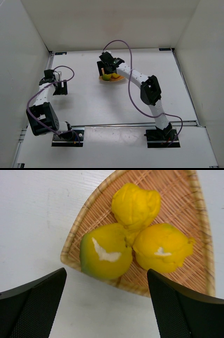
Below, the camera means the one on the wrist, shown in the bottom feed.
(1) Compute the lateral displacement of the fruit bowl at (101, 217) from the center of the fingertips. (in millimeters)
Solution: 10 mm to the left
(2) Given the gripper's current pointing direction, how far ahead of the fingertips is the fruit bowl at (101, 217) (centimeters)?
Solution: ~9.5 cm
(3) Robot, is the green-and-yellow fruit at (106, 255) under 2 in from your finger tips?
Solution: Yep
